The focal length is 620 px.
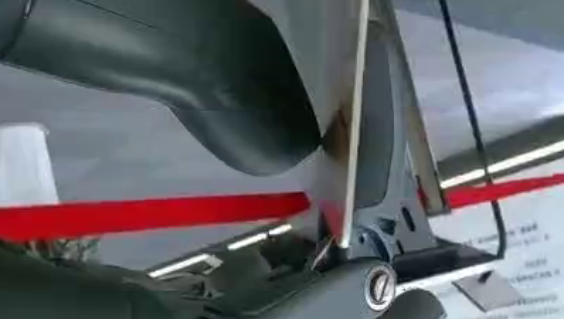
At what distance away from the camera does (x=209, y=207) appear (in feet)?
3.504

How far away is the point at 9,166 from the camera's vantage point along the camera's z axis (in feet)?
9.422

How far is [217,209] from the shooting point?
1077 millimetres

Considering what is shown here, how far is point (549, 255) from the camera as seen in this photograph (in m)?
5.008

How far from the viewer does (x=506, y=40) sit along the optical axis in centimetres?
302.6

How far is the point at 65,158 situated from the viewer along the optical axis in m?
3.553

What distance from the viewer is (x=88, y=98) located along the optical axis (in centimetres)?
278.1
